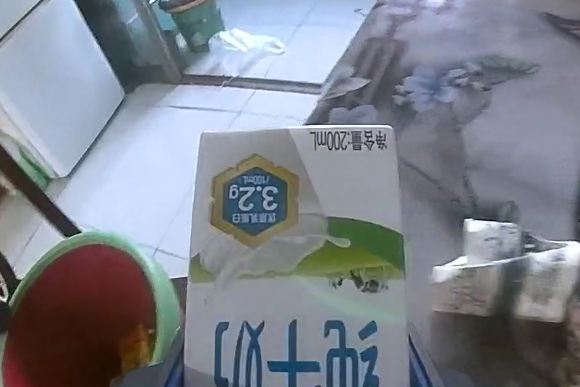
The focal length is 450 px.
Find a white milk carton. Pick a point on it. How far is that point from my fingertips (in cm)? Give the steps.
Where the fingertips would meet: pixel (301, 345), depth ≈ 12.9 cm
White milk carton: pixel (292, 337), depth ≈ 9.5 cm
Forward = object depth - fingertip depth = 9.5 - 12.9 = -3.4 cm
Right of the fingertips ≈ -0.2 cm
Down from the fingertips ≈ -1.2 cm
Total distance = sqrt(forward^2 + right^2 + down^2) = sqrt((-3.4)^2 + (-0.2)^2 + (-1.2)^2) = 3.6 cm
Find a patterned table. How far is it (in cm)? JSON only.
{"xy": [476, 82], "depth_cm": 37.8}
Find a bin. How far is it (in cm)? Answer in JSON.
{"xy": [79, 328], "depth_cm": 53.6}
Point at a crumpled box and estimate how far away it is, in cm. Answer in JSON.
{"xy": [513, 278], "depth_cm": 22.1}
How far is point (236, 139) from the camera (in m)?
0.111
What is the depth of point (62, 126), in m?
1.498
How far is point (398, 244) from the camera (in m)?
0.101
